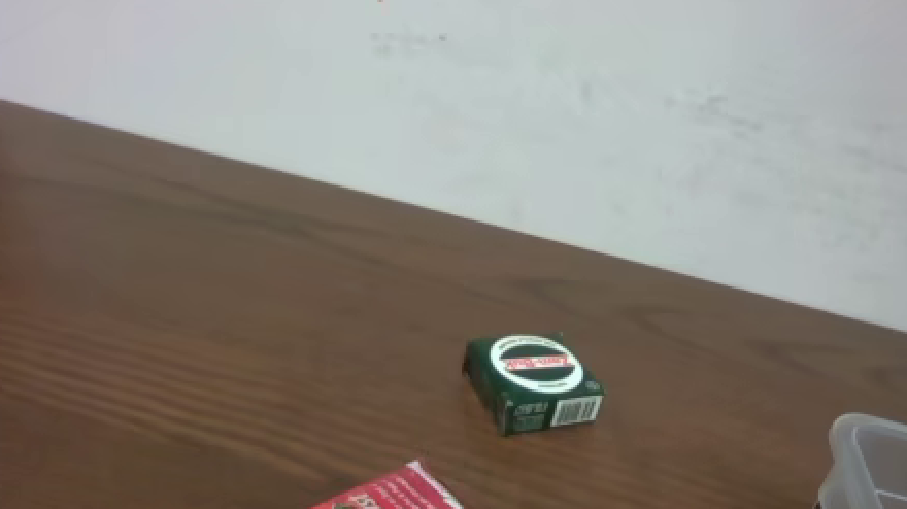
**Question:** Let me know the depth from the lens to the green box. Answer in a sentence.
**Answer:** Looking through the camera, the green box is about 375 mm away.

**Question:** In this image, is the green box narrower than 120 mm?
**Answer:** yes

